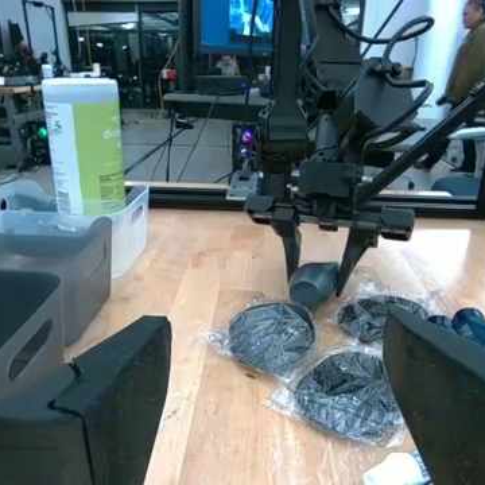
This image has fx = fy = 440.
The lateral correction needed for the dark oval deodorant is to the right.
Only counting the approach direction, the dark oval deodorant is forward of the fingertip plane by 305 mm.
